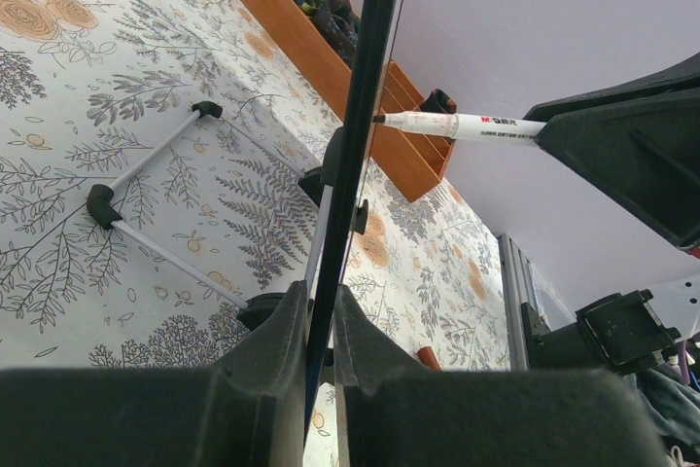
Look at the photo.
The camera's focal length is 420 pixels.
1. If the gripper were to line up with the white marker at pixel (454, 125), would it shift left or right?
right
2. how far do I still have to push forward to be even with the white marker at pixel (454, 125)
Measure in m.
roughly 0.062 metres
